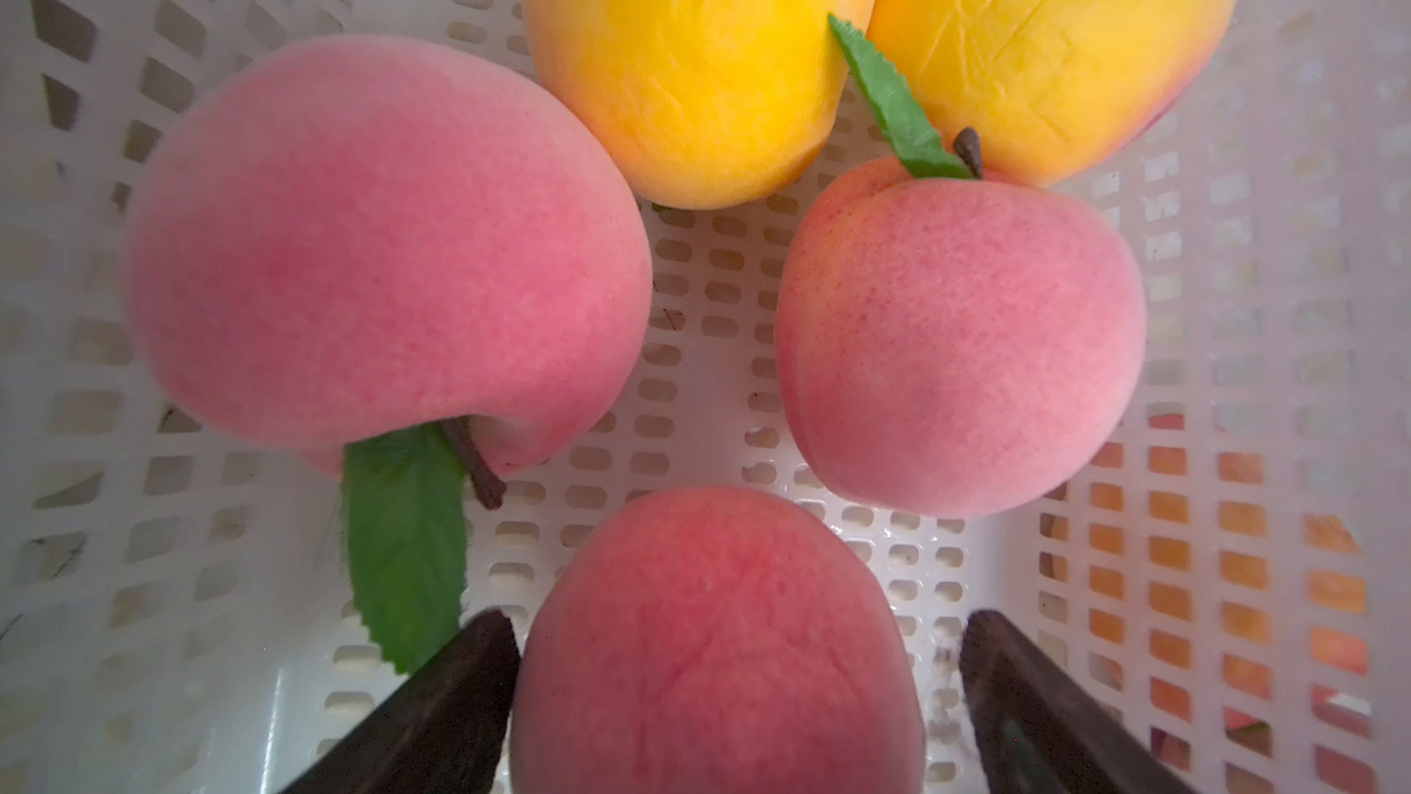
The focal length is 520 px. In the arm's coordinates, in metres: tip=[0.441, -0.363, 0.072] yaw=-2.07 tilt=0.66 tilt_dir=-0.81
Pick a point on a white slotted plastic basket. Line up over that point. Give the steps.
White slotted plastic basket: at (1315, 224)
Where the gripper would land: (731, 646)
Offset right in the image ≈ 0.128 m
Offset up in the image ≈ 0.079 m
Image right, in the arm's axes = (cos(yaw), sin(yaw)) = (cos(-2.07), sin(-2.07)) = (-0.479, -0.878)
Image up, in the arm's axes = (-sin(yaw), cos(yaw)) = (0.878, -0.479)
Move = offset right × image right + offset up × image up = 0.128 × (-0.479, -0.878) + 0.079 × (0.878, -0.479) = (0.008, -0.150) m
New position = tip + move = (0.441, -0.363) + (0.008, -0.150) = (0.449, -0.513) m
Length of the move = √(0.008² + (-0.150)²) = 0.150 m
Already lined up (within 0.02 m)? 0.150 ≥ 0.02, so no
